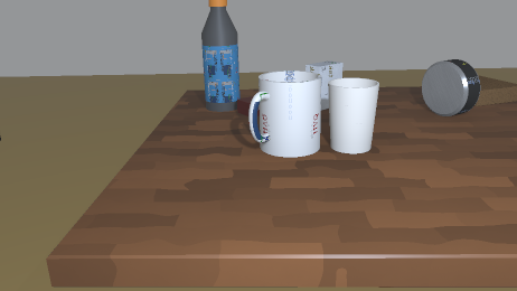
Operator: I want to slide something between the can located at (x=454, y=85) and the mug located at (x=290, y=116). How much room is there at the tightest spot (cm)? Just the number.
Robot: 23
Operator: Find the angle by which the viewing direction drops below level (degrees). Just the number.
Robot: 20
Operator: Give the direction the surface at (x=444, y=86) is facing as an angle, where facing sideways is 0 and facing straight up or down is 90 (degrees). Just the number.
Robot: 0
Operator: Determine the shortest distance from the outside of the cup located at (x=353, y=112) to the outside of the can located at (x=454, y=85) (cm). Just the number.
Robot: 17
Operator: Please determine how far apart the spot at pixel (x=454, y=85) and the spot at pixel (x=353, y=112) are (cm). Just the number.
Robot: 22
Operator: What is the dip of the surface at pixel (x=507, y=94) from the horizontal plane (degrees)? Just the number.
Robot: 89
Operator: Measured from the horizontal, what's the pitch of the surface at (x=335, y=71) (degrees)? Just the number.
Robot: 89
